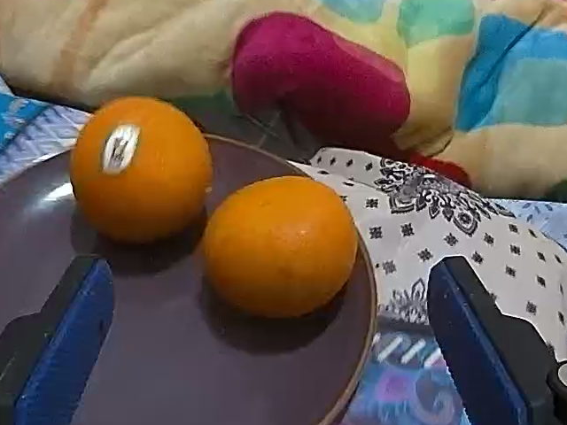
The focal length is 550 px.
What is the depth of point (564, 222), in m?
0.390
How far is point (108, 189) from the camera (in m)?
0.232
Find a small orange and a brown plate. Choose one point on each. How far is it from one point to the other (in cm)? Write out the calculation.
Small orange: at (142, 169), depth ≈ 23.5 cm
Brown plate: at (201, 397), depth ≈ 19.7 cm
Gap across the image ≈ 9.2 cm
Depth gap = 23.5 - 19.7 = 3.8 cm
Straight-line distance = sqrt(gap across the image^2 + depth gap^2) = sqrt(9.2^2 + 3.8^2) = 10.0 cm
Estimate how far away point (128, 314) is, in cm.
22.6
